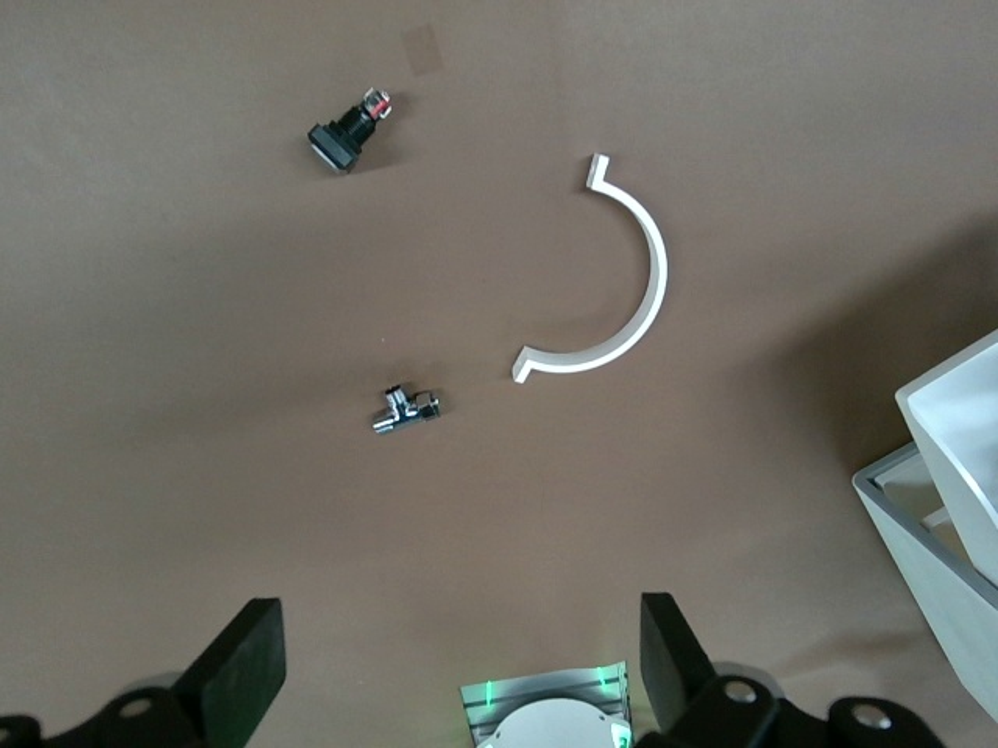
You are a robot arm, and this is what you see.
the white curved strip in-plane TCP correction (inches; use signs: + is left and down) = -1, -2
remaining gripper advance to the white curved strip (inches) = 14
